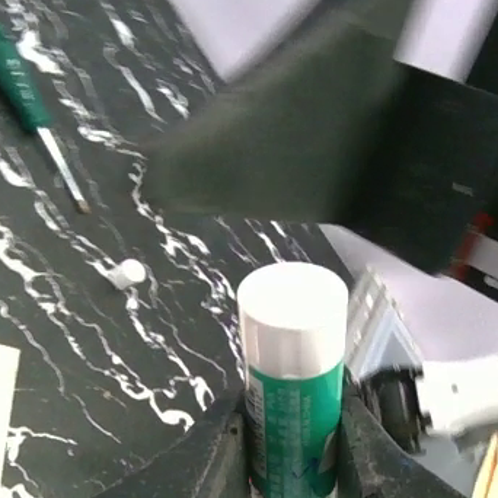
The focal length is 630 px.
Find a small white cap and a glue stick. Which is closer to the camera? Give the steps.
Small white cap: pixel (125, 274), depth ~ 53.1 cm
Glue stick: pixel (289, 296), depth ~ 10.9 cm
Depths: 10.9 < 53.1
Closer to the camera: glue stick
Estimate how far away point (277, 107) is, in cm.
14.2
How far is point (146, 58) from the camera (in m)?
0.662
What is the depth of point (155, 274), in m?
0.580
